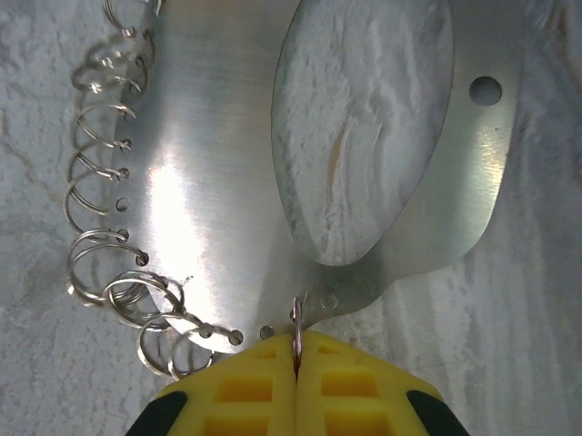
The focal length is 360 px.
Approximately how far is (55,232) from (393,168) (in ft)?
0.37

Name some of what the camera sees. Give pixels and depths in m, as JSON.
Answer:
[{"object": "silvery metal plate", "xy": [209, 182], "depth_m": 0.112}]

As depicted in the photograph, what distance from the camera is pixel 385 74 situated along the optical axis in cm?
11.3

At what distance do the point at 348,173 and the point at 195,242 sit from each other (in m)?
0.05

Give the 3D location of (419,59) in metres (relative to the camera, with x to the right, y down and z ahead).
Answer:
(0.041, -0.051, 0.113)

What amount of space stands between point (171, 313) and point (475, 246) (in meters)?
0.09

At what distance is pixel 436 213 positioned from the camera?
106 millimetres

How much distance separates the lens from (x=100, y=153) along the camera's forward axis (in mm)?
120

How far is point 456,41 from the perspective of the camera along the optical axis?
0.369 feet

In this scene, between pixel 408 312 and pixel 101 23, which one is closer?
pixel 408 312

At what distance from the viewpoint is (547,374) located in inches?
3.89

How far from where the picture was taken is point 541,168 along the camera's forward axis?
0.10 metres

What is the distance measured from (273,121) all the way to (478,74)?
66 millimetres

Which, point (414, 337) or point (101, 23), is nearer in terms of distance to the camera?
point (414, 337)

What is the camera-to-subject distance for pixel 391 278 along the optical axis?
104 millimetres

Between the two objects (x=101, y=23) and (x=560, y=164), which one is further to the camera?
(x=101, y=23)

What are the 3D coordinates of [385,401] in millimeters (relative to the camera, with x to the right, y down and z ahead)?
(16, 31, 60)

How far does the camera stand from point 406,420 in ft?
0.18
